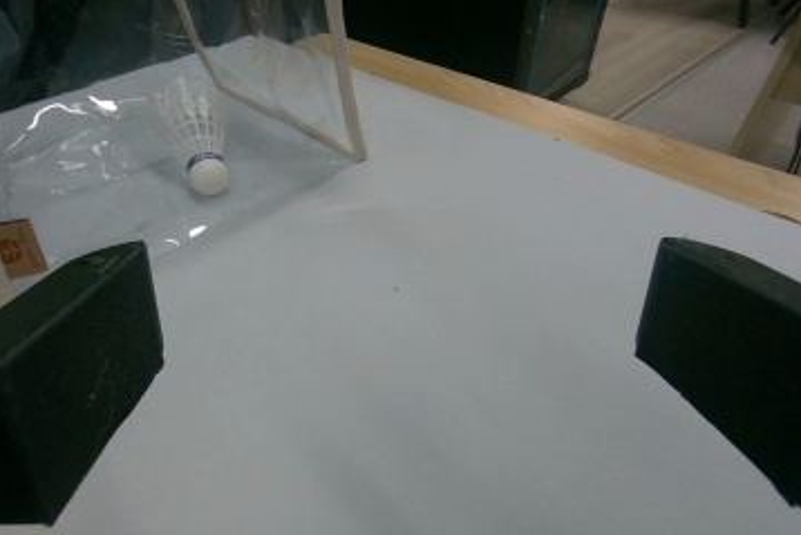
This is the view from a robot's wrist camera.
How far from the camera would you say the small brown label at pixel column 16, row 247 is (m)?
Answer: 0.238 m
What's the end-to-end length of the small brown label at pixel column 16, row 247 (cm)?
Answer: 2.8 cm
